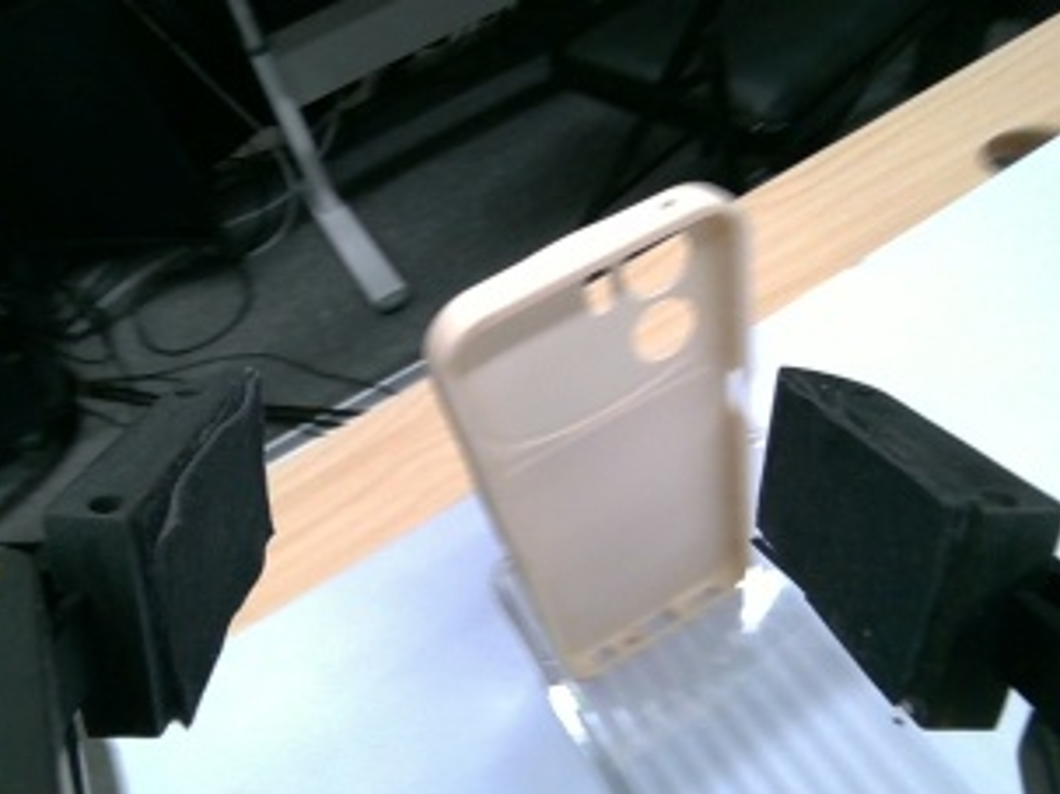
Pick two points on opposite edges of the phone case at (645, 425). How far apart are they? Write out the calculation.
Actual size ~ 8.1 cm
Endpoints: (485, 496), (747, 380)
Size in the image = sqrt((747 - 485)**2 + (496 - 380)**2) = 287 px
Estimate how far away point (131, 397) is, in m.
1.429
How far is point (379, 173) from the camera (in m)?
1.715
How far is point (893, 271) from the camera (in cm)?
36.0
